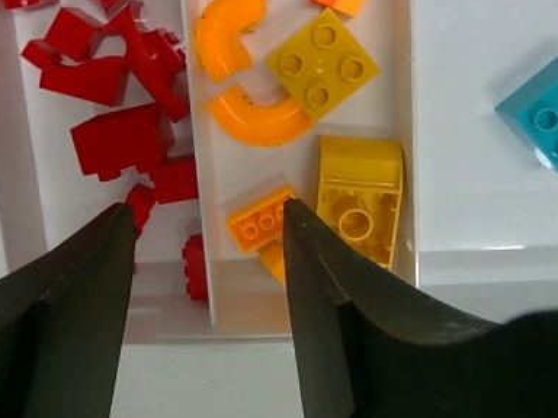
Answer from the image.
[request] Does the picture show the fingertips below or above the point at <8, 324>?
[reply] Above
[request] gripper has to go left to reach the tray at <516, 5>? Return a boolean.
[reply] False
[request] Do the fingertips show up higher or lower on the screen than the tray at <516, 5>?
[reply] Lower
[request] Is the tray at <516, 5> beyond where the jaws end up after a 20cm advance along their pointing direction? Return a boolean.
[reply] False
